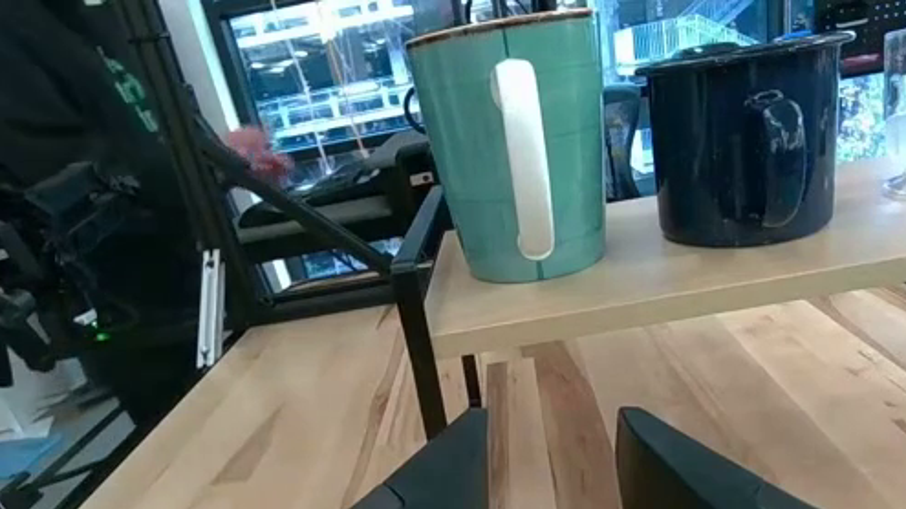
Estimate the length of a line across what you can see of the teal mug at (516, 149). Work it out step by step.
True size ≈ 8.0 cm
Edges: (437, 165), (601, 134)
Apparent size = √((601 − 437)² + (165 − 134)²) = 167 px
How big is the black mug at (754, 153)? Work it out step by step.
True size ≈ 8.8 cm
Edges: (744, 49), (763, 244)
Apparent size = √((763 − 744)² + (244 − 49)²) = 196 px
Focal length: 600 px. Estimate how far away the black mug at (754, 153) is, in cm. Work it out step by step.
Distance from the camera = focal length × true size / apparent size = 600 × 8.8 / 196 = 26.9 cm
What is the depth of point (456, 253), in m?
0.367
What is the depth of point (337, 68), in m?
3.594
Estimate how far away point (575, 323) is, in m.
0.254
